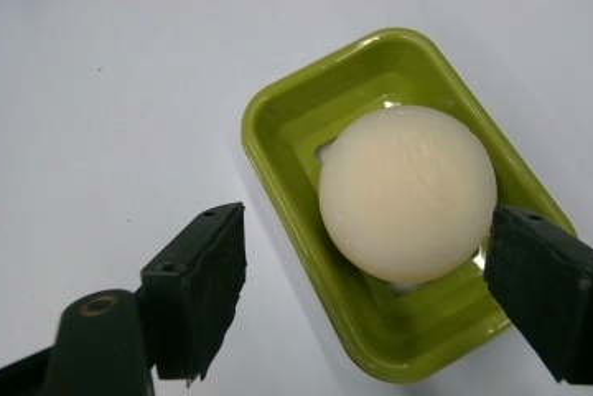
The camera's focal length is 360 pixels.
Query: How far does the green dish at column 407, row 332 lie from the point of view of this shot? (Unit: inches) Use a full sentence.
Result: The distance between the lens and the green dish at column 407, row 332 is 5.5 inches.
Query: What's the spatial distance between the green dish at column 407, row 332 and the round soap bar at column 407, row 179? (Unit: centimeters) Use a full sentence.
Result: Taking depth into account, the green dish at column 407, row 332 and the round soap bar at column 407, row 179 are 6.1 centimeters apart.
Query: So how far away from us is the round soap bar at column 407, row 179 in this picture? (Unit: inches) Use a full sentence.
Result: The range from the camera to the round soap bar at column 407, row 179 is 4.9 inches.
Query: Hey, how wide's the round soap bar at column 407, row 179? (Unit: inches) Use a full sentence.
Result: From the image, the width of the round soap bar at column 407, row 179 is estimated at 2.5 inches.
